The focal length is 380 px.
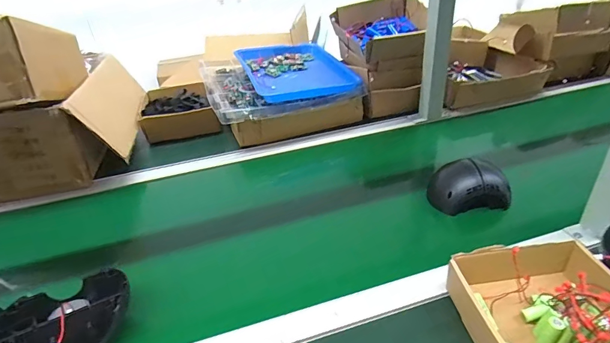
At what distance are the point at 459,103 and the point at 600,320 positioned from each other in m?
0.66

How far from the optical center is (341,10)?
3.218 ft

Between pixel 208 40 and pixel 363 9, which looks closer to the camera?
pixel 363 9

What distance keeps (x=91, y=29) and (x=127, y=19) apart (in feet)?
0.65

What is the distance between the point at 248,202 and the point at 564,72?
102.8 cm

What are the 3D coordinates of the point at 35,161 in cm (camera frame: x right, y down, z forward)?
(-50.1, -2.0, 69.9)

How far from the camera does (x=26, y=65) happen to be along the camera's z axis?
0.64 meters

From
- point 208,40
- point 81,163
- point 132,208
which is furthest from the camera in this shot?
point 208,40

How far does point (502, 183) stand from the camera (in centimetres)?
61.8

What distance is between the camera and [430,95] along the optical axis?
0.89 metres

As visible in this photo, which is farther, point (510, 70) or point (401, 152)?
point (510, 70)

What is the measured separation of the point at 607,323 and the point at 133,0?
2.37m

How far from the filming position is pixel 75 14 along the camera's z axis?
203.5 cm

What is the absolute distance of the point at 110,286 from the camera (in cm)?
50.8

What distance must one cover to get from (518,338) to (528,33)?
81.3 centimetres

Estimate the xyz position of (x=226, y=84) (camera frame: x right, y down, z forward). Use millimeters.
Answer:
(-206, -230, 988)

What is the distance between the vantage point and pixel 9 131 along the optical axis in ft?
2.17

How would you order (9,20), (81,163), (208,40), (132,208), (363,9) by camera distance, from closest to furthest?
(9,20) → (81,163) → (132,208) → (363,9) → (208,40)

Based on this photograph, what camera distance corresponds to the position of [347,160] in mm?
1004

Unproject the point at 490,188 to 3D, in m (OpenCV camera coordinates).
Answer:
(0.295, 0.027, 0.595)

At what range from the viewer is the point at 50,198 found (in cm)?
75.2

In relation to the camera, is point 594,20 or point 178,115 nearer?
point 178,115

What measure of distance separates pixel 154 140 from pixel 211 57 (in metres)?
0.53
